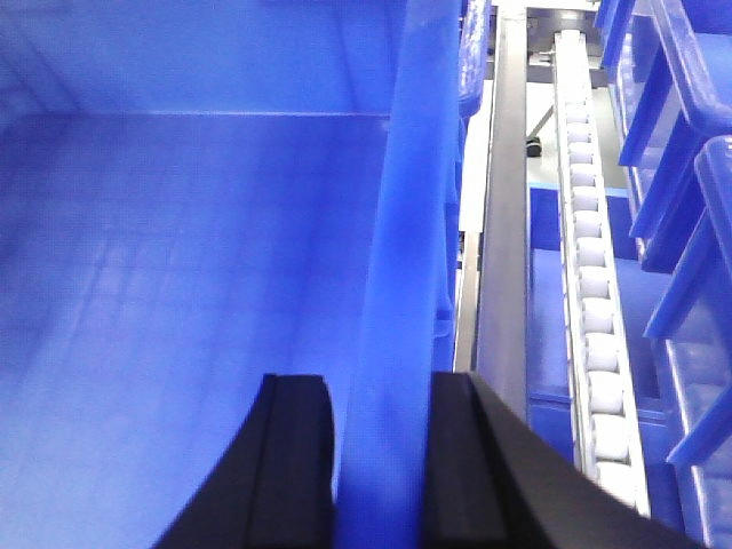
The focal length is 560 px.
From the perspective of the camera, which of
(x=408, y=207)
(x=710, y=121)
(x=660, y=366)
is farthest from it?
(x=660, y=366)

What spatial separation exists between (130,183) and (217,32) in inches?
4.29

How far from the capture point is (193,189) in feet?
1.130

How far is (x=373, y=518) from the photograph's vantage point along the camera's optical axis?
0.088 meters

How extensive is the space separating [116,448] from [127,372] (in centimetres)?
3.8

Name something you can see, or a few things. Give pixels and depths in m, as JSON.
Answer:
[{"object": "rollers", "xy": [595, 310], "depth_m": 0.481}]

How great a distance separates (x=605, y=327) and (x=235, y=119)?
1.104 ft

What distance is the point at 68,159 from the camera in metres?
0.369

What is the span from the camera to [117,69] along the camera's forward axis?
0.348m

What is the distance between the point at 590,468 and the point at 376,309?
1.114 ft

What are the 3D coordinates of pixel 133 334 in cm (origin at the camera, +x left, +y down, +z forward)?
(12.4, 4.3, 30.2)

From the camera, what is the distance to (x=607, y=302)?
487 millimetres

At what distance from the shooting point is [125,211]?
13.55 inches

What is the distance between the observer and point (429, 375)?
0.109 meters

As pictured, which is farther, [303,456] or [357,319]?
[357,319]

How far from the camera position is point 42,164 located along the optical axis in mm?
370

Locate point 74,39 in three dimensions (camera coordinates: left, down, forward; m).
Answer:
(0.169, -0.125, 0.331)

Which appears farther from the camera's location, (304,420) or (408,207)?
(408,207)
